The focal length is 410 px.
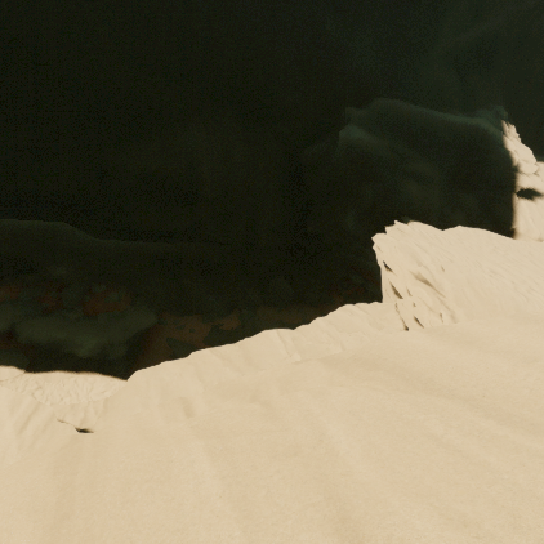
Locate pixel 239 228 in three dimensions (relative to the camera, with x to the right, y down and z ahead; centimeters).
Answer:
(-164, -222, 2312)

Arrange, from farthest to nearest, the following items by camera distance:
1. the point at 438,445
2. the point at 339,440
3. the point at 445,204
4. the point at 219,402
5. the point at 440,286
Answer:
1. the point at 445,204
2. the point at 440,286
3. the point at 219,402
4. the point at 339,440
5. the point at 438,445

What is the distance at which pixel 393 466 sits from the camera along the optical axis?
2435 millimetres

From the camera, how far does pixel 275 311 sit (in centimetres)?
2543

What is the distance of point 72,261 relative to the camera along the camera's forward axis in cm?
2322

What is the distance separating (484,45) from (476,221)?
48.6 feet

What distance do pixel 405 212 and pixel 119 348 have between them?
53.5 ft

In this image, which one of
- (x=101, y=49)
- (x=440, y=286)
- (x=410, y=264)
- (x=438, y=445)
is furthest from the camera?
(x=101, y=49)

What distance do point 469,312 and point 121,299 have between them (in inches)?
715

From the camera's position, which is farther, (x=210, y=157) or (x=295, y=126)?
(x=295, y=126)

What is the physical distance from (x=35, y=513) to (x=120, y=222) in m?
17.0

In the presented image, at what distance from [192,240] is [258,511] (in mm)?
19771

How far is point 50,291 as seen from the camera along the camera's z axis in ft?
74.2

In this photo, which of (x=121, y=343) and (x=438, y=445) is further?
(x=121, y=343)

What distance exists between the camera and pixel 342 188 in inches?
932

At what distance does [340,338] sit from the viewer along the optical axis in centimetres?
1115

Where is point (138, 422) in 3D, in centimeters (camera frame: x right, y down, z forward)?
(-186, 215, 596)

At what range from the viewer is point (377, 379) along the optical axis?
3734 mm

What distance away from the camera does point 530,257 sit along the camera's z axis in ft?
55.3

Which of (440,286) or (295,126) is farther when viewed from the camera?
(295,126)

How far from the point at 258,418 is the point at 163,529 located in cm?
109

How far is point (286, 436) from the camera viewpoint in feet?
9.92

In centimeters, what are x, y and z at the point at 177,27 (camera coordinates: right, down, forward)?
(-406, -1084, 2053)
